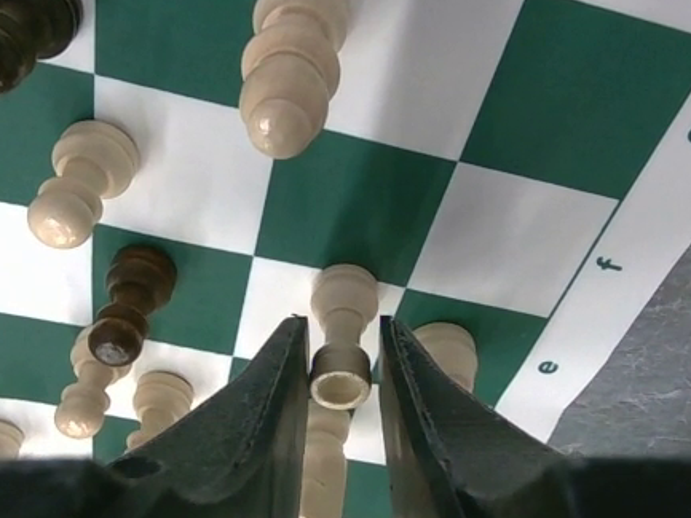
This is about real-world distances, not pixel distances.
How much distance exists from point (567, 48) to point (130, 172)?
88 millimetres

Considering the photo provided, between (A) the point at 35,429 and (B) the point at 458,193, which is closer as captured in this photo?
(B) the point at 458,193

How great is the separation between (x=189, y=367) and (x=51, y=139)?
0.241 ft

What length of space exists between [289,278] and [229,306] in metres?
0.019

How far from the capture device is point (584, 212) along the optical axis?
0.149 meters

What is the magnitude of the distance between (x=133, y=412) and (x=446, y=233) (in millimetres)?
110

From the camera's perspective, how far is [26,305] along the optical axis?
0.572ft

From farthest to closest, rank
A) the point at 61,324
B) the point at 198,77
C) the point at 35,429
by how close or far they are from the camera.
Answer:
1. the point at 35,429
2. the point at 61,324
3. the point at 198,77

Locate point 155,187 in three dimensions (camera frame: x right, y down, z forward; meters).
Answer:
(-0.041, -0.016, 0.149)

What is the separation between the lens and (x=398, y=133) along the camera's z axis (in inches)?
5.42

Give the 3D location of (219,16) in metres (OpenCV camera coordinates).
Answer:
(-0.023, -0.044, 0.124)

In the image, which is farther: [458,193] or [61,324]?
[61,324]

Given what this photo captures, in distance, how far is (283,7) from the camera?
111 millimetres

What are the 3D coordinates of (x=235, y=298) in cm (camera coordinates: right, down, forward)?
(-2.7, 1.0, 17.0)

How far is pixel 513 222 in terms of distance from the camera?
0.151 meters

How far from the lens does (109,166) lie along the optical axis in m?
0.135

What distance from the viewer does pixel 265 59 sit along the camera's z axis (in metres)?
0.101

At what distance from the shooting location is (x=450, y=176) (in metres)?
0.144

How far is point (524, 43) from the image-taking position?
4.91 inches

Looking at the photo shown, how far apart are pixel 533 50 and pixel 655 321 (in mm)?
83

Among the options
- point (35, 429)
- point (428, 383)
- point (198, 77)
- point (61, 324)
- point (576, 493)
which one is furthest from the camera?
point (35, 429)

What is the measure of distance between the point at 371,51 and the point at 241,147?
0.034m

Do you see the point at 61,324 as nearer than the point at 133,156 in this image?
No
